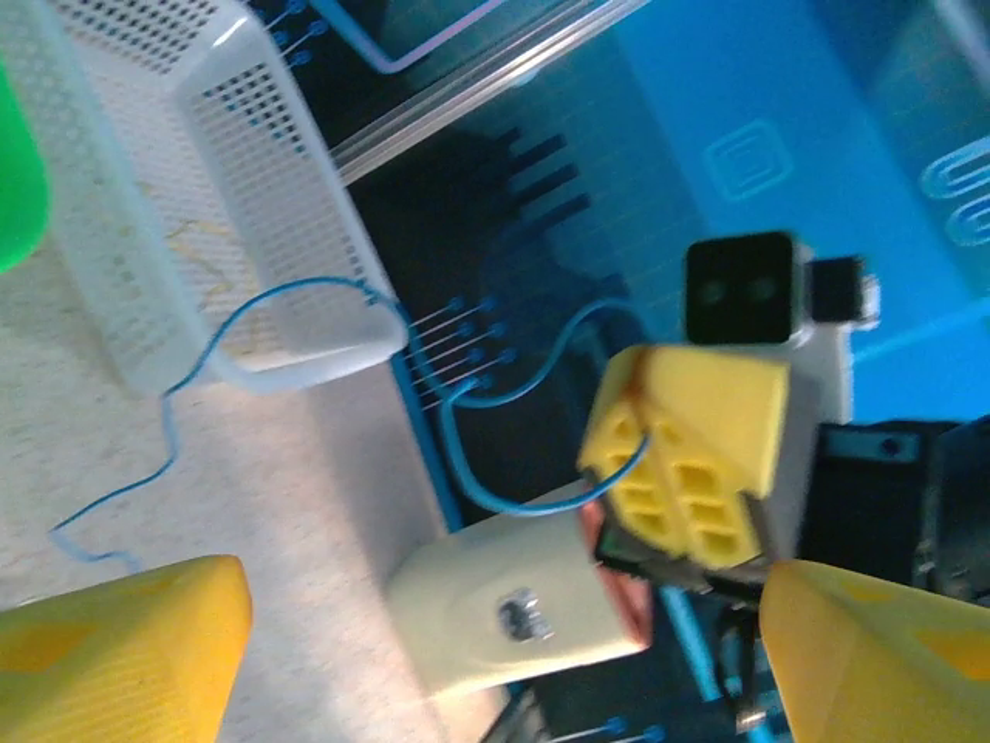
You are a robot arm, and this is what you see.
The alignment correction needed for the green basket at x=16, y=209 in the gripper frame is twenty-two centimetres to the left and two centimetres up.
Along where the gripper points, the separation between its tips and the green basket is twenty centimetres.
